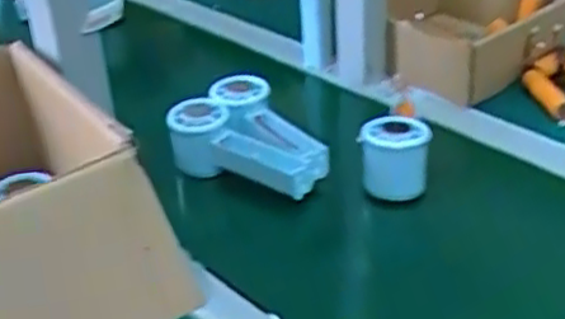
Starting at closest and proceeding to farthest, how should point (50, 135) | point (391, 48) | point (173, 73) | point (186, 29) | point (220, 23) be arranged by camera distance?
point (50, 135)
point (391, 48)
point (220, 23)
point (186, 29)
point (173, 73)

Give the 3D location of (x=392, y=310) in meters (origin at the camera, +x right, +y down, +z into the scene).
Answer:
(0.148, 0.202, 1.116)

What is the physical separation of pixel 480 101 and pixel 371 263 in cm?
27.6

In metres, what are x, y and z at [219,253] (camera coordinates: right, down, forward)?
(-0.077, 0.114, 0.998)

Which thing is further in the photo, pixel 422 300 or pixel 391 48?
pixel 422 300

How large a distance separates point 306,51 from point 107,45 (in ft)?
1.269

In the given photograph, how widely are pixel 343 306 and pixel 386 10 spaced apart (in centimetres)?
40.8

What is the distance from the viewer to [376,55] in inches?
39.11

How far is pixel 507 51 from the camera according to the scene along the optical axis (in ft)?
2.877

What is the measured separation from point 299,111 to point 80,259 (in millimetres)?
655

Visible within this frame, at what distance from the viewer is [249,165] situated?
77.8 cm

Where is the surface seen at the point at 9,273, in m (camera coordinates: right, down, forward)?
(-0.142, 0.060, 0.426)

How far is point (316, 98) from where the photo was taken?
1.028m

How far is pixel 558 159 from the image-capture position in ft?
2.222

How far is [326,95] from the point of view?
100.6 cm

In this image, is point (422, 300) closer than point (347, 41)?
No

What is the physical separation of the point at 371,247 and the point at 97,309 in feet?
1.990

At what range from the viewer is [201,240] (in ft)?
3.191

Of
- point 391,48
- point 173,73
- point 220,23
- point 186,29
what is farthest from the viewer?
point 173,73

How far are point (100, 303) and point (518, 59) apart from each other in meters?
0.592

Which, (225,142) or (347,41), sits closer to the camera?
(225,142)

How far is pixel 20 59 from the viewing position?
65.2cm

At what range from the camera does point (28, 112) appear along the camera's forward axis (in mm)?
667
